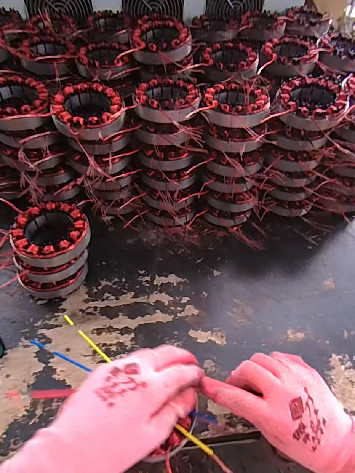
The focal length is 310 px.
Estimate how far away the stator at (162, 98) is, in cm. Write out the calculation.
Opposite edges: (133, 100), (200, 100)
Physical size ≈ 8.8 cm
Size in pixels = 200 − 133 = 67 px
Distance = focal length × physical size / size in pixels = 310 × 8.8 / 67 = 40.7 cm
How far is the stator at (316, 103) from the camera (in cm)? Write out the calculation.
Opposite edges: (275, 104), (348, 104)
Physical size ≈ 9.6 cm
Size in pixels = 348 − 275 = 73 px
Distance = focal length × physical size / size in pixels = 310 × 9.6 / 73 = 40.8 cm
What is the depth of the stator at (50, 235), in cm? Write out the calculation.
Opposite edges: (9, 235), (91, 235)
Physical size ≈ 10.1 cm
Size in pixels = 91 − 9 = 82 px
Distance = focal length × physical size / size in pixels = 310 × 10.1 / 82 = 38.2 cm
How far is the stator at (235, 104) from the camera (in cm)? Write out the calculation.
Opposite edges: (201, 104), (270, 104)
Physical size ≈ 9.0 cm
Size in pixels = 270 − 201 = 69 px
Distance = focal length × physical size / size in pixels = 310 × 9.0 / 69 = 40.4 cm
